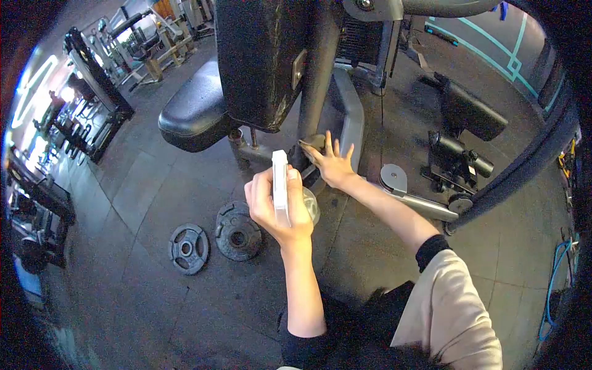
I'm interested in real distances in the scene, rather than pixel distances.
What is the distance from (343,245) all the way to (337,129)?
0.536m

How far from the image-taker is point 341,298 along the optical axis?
646mm

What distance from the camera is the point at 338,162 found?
0.441 meters

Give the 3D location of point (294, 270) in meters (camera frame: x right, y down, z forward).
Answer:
(-0.002, 0.112, 0.242)

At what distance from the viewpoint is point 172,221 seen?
78.5cm

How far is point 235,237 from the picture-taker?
25.98 inches

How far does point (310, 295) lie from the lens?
0.243 m

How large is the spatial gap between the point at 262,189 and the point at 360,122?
777mm

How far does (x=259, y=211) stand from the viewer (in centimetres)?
22.2

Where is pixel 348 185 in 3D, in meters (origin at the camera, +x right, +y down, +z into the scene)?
(0.113, -0.007, 0.399)

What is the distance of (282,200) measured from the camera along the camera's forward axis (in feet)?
0.693

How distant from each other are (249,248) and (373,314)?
0.571 metres

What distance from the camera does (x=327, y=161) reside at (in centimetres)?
45.0

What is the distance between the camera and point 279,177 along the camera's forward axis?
8.61 inches

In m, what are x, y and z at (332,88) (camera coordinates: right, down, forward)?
(0.210, -0.571, 0.961)
